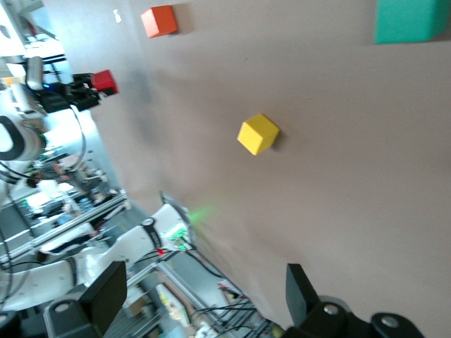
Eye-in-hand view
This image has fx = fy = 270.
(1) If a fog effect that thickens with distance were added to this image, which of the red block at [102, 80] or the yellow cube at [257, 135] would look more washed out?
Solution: the red block
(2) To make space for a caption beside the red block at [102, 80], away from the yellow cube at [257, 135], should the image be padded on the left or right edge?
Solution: left
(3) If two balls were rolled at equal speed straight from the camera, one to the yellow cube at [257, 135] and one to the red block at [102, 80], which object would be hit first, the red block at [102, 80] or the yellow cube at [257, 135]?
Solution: the yellow cube
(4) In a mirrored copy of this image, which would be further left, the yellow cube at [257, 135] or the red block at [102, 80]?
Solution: the yellow cube
